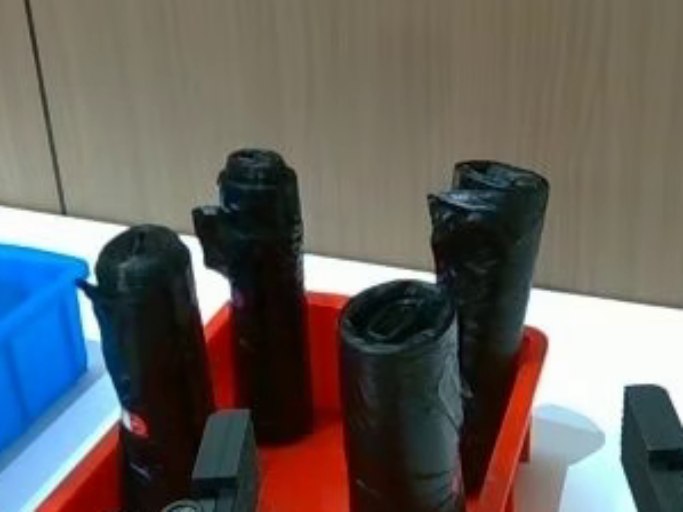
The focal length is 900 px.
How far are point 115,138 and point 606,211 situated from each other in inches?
15.23

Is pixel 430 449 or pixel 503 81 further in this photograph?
pixel 503 81

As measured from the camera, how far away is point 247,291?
46.5 cm

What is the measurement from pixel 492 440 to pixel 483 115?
239 millimetres

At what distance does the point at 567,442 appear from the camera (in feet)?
1.64

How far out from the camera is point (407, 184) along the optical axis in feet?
2.12

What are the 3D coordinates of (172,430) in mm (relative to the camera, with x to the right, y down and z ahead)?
(-68, 70, 386)

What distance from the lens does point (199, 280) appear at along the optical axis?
0.69 meters

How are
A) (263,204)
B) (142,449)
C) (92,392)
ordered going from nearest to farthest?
(142,449) → (263,204) → (92,392)

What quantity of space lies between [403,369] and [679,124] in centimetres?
33.8

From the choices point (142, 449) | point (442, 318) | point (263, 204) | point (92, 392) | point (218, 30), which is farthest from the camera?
point (218, 30)

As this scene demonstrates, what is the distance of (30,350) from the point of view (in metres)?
0.53

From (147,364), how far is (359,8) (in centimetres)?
32.3

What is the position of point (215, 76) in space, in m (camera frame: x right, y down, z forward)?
(-0.093, -0.134, 0.666)

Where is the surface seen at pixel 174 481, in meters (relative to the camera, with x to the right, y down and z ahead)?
(-0.069, 0.093, 0.397)

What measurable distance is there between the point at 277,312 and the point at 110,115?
0.32 metres

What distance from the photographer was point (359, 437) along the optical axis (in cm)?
32.7

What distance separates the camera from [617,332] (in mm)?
591

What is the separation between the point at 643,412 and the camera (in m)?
0.15

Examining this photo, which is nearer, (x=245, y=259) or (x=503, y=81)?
(x=245, y=259)

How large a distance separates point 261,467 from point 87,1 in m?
0.38

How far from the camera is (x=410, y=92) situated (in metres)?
0.61

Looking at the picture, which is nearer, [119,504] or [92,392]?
[119,504]
